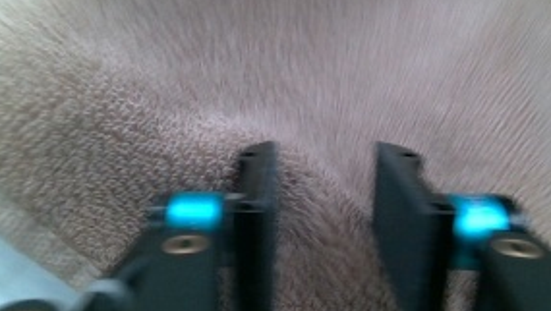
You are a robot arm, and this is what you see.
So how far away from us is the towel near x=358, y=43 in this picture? 0.149 m
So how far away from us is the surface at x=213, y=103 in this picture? 0.136 m
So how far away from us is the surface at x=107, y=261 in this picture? 0.110 m
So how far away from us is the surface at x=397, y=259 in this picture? 0.085 m
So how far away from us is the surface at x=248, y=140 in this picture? 0.129 m
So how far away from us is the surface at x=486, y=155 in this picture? 0.126 m
